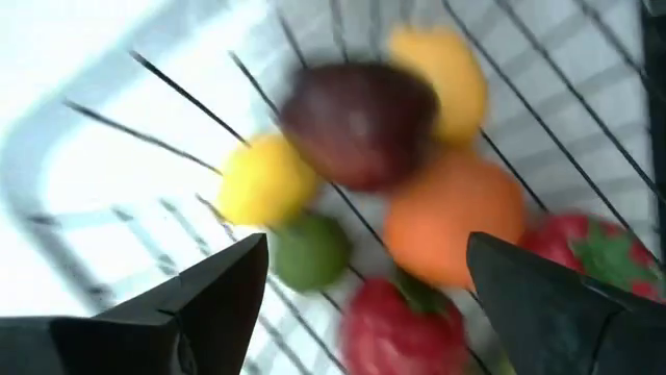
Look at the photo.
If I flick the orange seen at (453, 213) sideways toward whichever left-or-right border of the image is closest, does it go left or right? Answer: right
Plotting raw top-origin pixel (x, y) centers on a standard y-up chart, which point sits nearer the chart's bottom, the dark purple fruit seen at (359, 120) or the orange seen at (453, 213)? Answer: the dark purple fruit
